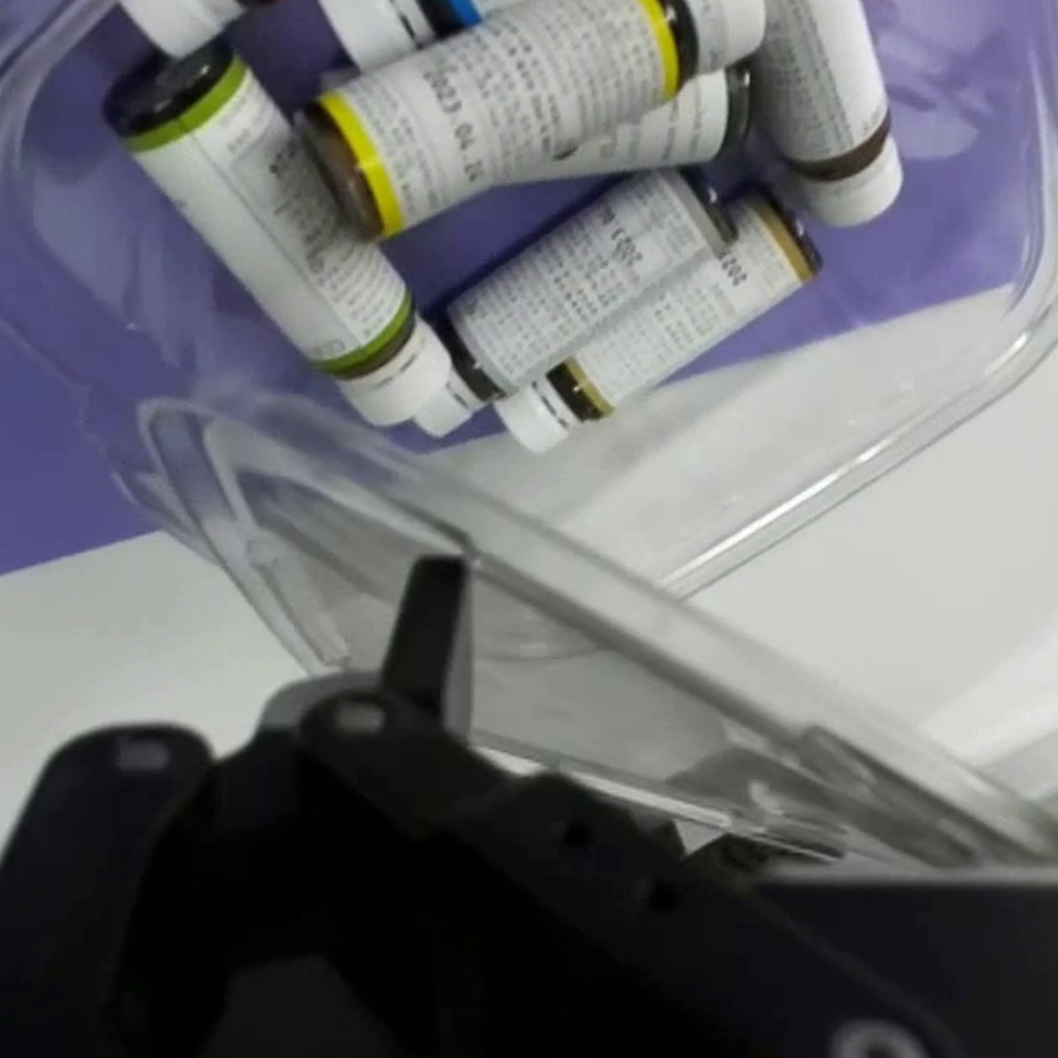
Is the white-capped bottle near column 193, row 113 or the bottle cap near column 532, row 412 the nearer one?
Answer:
the white-capped bottle
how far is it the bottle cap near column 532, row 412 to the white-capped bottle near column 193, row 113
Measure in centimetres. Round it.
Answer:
11 cm
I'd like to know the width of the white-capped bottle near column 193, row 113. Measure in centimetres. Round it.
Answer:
2 cm
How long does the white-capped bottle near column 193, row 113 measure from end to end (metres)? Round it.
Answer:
0.09 m
